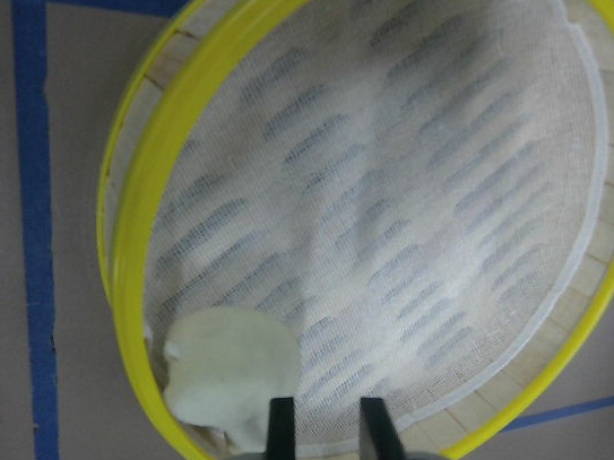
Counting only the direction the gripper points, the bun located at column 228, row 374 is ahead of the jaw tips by 35 mm.
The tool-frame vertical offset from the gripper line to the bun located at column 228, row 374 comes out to 5 mm up.
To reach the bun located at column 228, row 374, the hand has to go left.
